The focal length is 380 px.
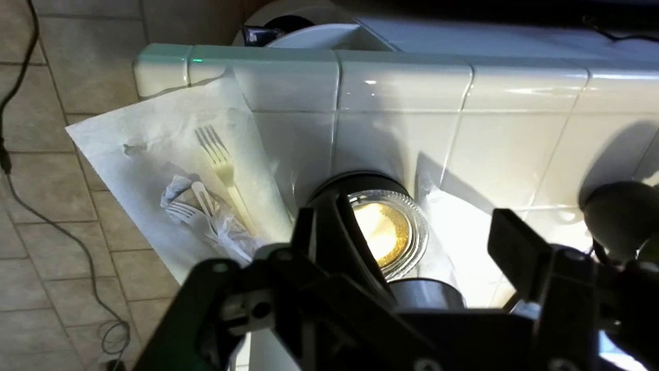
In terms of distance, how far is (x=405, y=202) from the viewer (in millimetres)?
427

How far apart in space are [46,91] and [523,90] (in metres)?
1.373

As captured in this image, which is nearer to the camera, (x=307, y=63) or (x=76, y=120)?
(x=307, y=63)

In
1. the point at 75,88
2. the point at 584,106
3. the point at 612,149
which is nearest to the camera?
the point at 584,106

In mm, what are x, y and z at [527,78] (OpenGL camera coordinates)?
(228, 127, -441)

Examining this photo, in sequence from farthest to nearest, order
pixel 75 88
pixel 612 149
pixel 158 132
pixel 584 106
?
pixel 75 88
pixel 612 149
pixel 584 106
pixel 158 132

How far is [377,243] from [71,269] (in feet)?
5.295

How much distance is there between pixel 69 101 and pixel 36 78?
103 millimetres

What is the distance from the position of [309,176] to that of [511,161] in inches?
10.67

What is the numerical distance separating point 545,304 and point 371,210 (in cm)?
33.2

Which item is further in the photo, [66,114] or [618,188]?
[66,114]

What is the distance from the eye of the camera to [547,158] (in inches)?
20.17

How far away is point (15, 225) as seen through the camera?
142.5cm

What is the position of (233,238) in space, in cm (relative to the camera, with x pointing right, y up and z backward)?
(-12.5, -6.6, -48.3)

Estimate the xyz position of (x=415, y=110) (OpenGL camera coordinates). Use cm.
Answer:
(9.7, 9.0, -44.0)

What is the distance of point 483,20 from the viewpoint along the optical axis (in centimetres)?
79.9

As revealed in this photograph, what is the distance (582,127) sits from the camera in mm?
493

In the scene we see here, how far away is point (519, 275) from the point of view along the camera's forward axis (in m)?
0.139

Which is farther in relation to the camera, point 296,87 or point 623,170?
point 623,170

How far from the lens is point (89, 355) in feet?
6.023

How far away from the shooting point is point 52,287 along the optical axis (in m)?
1.592

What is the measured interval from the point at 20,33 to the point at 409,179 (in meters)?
1.266

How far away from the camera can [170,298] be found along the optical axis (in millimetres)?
1727
